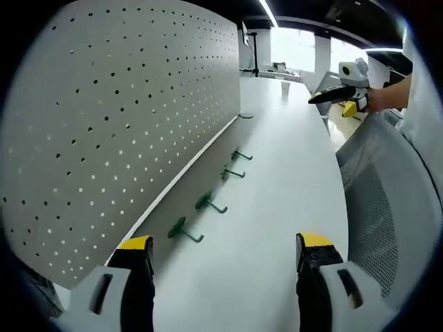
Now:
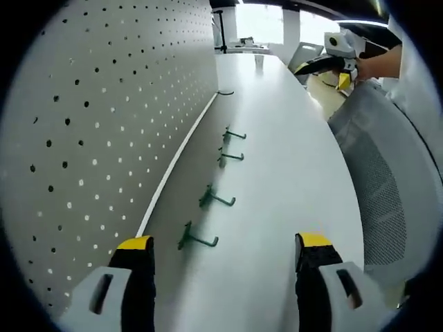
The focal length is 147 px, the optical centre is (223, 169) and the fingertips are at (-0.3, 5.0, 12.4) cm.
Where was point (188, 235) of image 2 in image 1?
[180, 228]
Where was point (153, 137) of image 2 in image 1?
[161, 152]
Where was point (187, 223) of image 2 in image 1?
[181, 218]
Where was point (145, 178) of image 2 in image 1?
[147, 186]
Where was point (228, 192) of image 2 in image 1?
[223, 202]
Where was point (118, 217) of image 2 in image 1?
[117, 211]
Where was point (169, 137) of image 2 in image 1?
[177, 154]
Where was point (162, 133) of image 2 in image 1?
[170, 150]
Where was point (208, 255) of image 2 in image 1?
[191, 248]
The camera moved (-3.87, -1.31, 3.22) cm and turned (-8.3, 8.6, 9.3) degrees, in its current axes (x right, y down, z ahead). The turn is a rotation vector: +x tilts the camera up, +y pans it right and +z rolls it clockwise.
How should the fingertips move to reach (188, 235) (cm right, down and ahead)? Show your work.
Match in image 1: (180, 228)
Lens distortion: small
Corrected for the turn = (180, 228) rotated by (8.3, -8.6, -9.3) degrees = (166, 215)
Shift in x = 166 - 188 = -22 px
Pixels from centre = 166 - 223 = -57 px
Depth = (focal length * move right - pixels from centre * move ahead) / shift = (147 * (-3.87) - (-57) * 3.22) / (-22) = (-568.89 - (-183.54)) / (-22) = -385.35 / (-22) = 17.5 cm
Right of the camera: about -4.5 cm
Down from the camera: about 8.8 cm
From the fingertips = (right, down, depth) - fingertips = (-4.5, 8.8, 17.5) - (-0.3, 5.0, 12.4) = (-4.2, 3.8, 5.1) cm
Is that point where the fingertips would close? no
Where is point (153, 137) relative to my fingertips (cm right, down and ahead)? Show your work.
Match in image 1: (161, 152)
Lens distortion: too large to triangulate
Depth: about 19.6 cm
Right of the camera: about -10.4 cm
Down from the camera: about -4.7 cm
From the fingertips = (right, down, depth) - fingertips = (-10.4, -4.7, 19.6) - (-0.3, 5.0, 12.4) = (-10.1, -9.7, 7.2) cm
Is that point where the fingertips would close? no
